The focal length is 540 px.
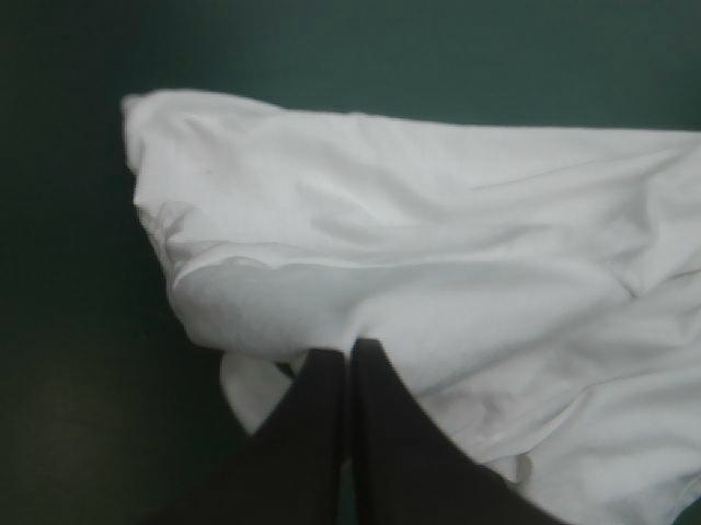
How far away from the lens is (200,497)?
6.3 centimetres

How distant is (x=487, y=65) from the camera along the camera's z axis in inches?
11.53

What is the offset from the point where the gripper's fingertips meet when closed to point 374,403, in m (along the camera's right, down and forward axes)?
(0.003, -0.004, -0.032)

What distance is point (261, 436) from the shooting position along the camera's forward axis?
0.079 meters

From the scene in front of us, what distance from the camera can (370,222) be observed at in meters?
0.258

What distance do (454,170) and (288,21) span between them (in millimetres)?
116

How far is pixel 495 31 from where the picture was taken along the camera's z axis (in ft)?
0.961

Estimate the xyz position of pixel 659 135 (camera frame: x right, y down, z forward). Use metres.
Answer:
(0.170, -0.055, 0.298)

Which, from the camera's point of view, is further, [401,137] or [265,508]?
[401,137]

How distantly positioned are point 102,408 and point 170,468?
4.6 cm

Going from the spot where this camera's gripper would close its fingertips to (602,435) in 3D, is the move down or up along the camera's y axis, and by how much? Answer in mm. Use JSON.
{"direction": "down", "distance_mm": 62}

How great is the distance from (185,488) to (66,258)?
0.434 ft

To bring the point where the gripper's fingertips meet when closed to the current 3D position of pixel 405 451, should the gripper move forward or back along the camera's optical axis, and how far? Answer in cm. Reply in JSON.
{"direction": "back", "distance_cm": 4.5}

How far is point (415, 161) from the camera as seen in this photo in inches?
10.74

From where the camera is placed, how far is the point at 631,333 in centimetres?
26.6

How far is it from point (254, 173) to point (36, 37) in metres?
0.134

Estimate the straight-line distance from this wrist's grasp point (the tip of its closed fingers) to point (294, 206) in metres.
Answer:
0.143

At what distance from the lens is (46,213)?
0.276 meters

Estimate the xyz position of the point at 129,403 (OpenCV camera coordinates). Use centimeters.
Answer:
(-11.1, 8.6, 27.9)

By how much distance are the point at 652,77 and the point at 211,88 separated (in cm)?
23.8

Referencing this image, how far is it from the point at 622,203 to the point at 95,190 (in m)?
0.270

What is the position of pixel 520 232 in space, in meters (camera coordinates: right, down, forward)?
(0.085, -0.001, 0.266)

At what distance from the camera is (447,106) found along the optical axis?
29.1 cm

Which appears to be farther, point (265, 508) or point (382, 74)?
point (382, 74)
